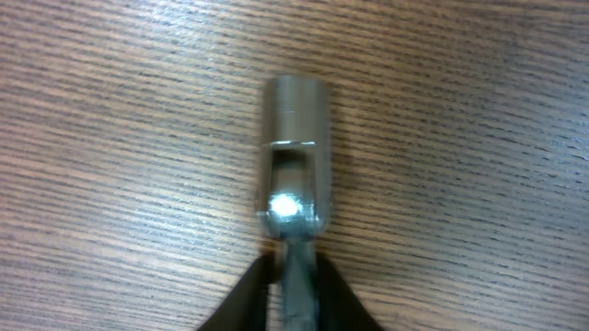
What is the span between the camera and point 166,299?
107 mm

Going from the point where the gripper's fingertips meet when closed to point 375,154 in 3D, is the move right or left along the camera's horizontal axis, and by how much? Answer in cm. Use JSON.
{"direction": "right", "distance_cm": 2.3}

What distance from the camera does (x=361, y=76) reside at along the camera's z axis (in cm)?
7.7

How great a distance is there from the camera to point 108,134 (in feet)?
0.286

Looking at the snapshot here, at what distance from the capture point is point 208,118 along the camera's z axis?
0.274ft

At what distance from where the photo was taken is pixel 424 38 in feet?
0.241

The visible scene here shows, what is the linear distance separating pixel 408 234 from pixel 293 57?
62 mm

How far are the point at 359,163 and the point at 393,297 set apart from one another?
5.0 centimetres

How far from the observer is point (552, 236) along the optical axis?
0.089 meters

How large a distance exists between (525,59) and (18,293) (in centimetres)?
18.0

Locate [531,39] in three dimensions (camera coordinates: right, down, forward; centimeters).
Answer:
(5.7, -3.1, 7.2)

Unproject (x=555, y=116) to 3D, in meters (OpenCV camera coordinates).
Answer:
(0.068, -0.013, 0.077)

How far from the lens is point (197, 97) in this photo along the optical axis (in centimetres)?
8.2

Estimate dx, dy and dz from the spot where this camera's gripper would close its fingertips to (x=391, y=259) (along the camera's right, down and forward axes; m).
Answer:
(0.032, -0.004, 0.000)

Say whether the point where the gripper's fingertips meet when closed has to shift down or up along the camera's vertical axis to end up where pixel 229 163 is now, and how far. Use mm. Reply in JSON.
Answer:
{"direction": "up", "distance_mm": 35}

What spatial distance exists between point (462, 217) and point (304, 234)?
0.048 m

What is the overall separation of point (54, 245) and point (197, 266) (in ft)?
0.165

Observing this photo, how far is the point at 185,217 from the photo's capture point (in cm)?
9.5

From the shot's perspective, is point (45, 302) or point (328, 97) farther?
point (45, 302)

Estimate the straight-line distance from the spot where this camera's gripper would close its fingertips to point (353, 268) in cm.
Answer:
2.0

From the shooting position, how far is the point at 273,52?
0.252ft

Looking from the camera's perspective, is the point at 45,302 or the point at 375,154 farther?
the point at 45,302

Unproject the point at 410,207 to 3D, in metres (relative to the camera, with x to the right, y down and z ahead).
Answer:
(0.034, 0.012, 0.089)
